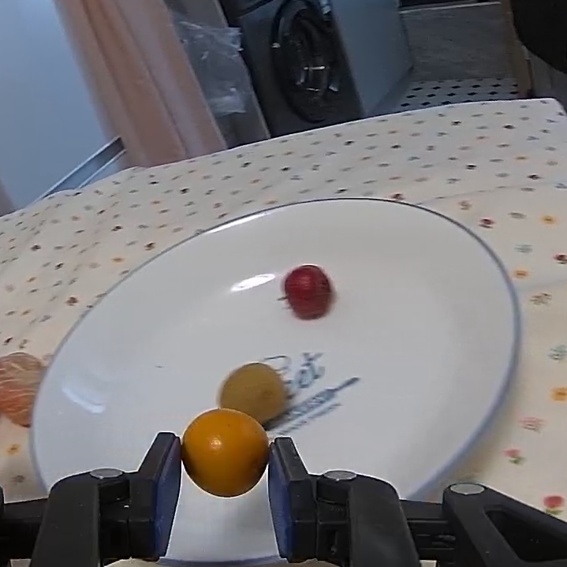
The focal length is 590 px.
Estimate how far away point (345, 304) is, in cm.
27.7
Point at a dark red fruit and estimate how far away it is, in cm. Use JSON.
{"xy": [310, 294], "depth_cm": 27.3}
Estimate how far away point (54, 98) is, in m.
1.13
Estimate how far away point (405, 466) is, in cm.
19.1
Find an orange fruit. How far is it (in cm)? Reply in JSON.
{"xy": [221, 443], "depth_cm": 13.2}
